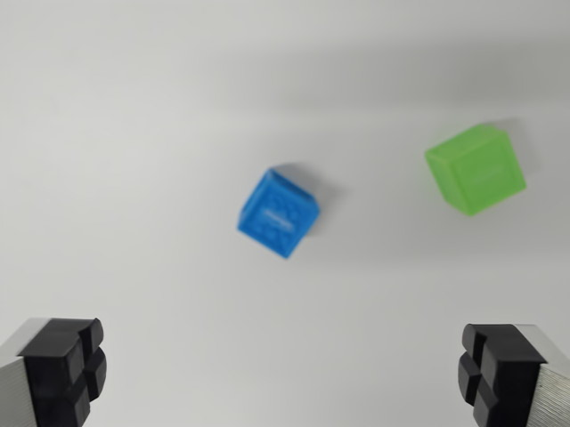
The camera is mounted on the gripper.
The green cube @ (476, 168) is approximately 7.3cm in width.
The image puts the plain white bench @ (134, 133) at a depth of 41.3cm.
